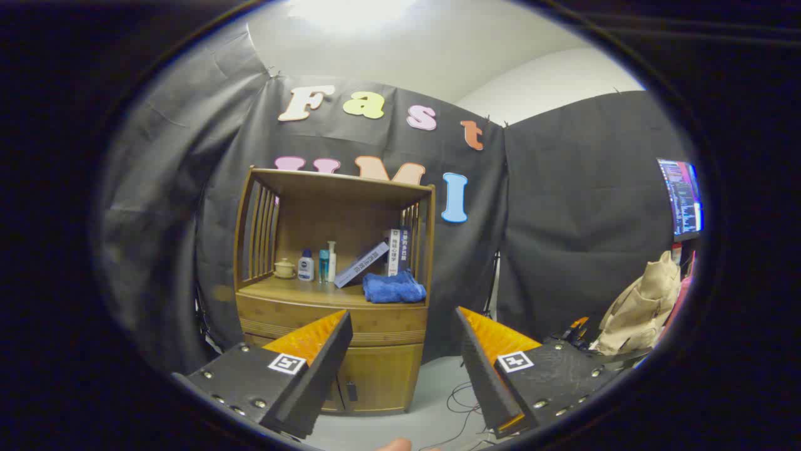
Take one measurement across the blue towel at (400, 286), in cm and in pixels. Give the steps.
True span ~ 15.7 cm
Edge pixels: (364, 290), (421, 285)
Span in the image = sqrt((421 - 364)**2 + (290 - 285)**2) = 57 px
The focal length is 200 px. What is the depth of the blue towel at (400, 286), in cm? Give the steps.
Distance = focal length * true span / span in the image = 200 * 15.7 / 57 = 55.1 cm
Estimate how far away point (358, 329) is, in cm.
47.8
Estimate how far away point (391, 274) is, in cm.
70.7
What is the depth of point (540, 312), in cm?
84.6
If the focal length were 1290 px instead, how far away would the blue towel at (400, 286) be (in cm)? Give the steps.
Distance = focal length * true span / span in the image = 1290 * 15.7 / 57 = 355.3 cm
